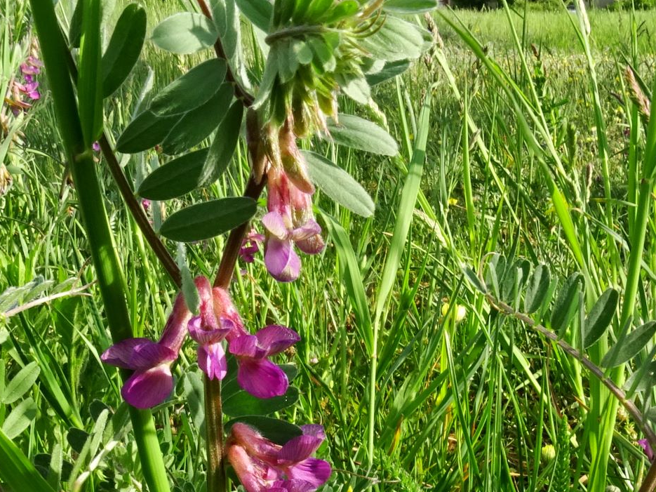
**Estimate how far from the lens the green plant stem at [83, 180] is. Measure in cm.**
27.2cm.

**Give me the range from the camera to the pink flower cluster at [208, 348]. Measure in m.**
0.276m.

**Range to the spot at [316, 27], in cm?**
27.0cm.

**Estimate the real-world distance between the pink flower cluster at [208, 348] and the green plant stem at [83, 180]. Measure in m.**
0.038m.

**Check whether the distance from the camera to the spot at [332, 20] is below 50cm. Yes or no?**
Yes.

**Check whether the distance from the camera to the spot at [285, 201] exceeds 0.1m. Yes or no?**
Yes.

